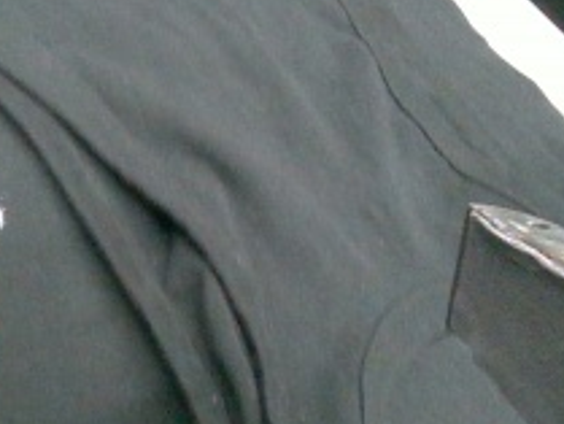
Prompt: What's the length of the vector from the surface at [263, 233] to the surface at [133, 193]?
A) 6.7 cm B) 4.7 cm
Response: B)

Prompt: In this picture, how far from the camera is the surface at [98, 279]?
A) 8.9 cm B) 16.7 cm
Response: B)

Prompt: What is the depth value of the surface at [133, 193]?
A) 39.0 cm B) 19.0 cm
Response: B)

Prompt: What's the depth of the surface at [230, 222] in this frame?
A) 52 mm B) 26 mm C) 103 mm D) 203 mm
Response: D)

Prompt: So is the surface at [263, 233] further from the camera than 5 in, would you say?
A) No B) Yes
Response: B)

